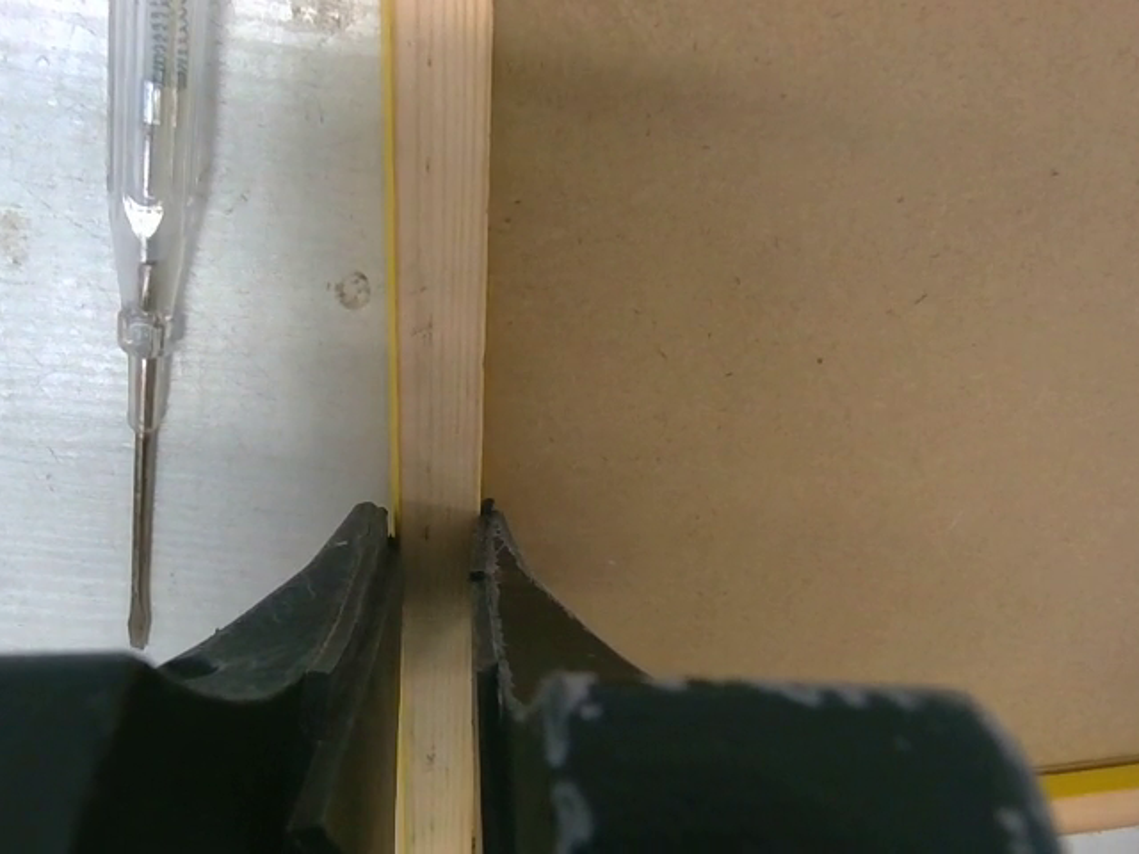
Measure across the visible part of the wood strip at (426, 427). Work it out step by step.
True span ≈ 1.5 cm
Opposite edges: (397, 427), (481, 427)
Apparent span = 481 − 397 = 84 px
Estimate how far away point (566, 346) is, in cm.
14.5
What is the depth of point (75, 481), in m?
0.147
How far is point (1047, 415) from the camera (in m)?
0.166
